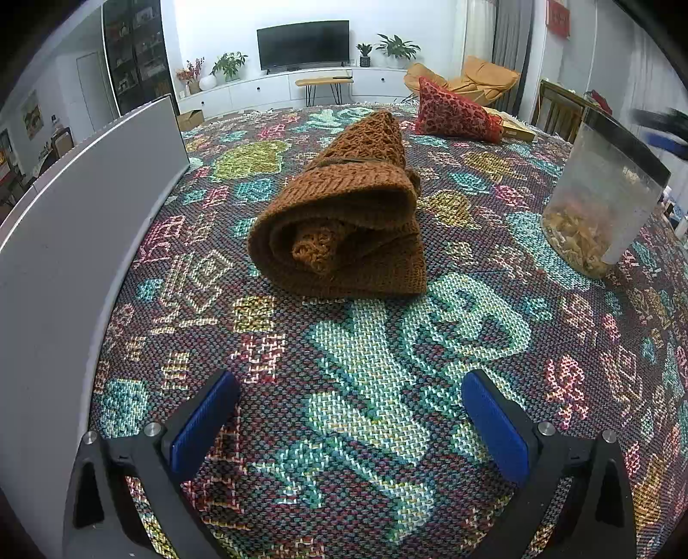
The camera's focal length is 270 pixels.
(1) please estimate depth for the patterned tablecloth at pixel <387, 365>
In mm, please.
Solution: 113 millimeters
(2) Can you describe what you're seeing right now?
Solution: I see a folded brown knitted item on a colorful patterned fabric surface between my gripper's fingers, with a red patterned soft item and a clear jar nearby and a living area behind.
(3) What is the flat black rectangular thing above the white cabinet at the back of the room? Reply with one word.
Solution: Television
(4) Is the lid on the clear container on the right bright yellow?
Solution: No, the container's lid is dark.
